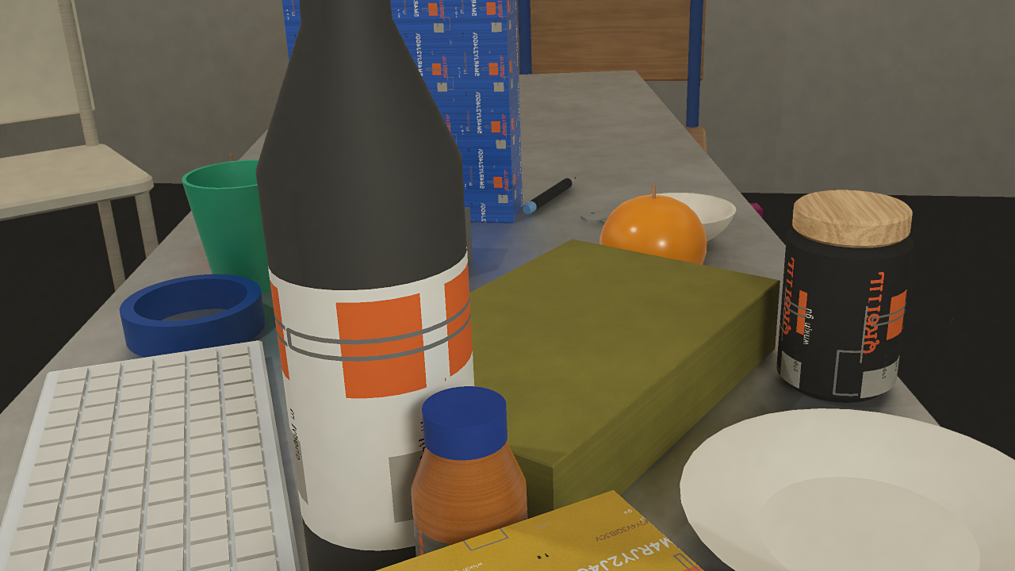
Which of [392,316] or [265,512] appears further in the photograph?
[265,512]

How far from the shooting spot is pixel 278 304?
360 mm

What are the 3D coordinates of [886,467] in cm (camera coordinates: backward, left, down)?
(-48.0, -18.7, 9.0)

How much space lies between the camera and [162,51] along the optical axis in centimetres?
347.1

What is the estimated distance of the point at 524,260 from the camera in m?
0.792

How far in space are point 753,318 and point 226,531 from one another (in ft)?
1.057

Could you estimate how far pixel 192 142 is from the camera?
3.583m

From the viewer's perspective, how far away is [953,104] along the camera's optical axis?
3.075 meters

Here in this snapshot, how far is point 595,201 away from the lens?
935 millimetres

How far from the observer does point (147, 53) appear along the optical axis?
11.428 ft

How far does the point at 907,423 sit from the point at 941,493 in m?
0.043

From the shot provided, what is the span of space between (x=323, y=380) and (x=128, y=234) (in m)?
2.984

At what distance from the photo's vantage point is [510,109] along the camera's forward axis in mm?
846

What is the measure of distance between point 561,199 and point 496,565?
2.154ft

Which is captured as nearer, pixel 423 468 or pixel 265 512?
pixel 423 468

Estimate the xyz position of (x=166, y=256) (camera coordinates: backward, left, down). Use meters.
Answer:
(-0.831, 0.291, -0.025)

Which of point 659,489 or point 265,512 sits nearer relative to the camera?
point 265,512
